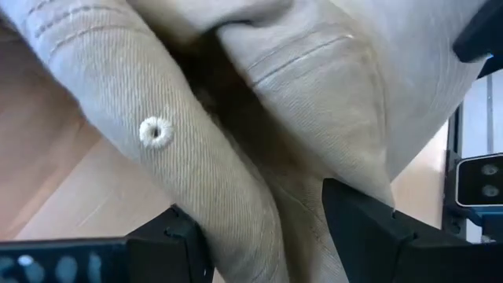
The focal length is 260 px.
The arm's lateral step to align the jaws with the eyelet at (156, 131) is 36 mm to the left.
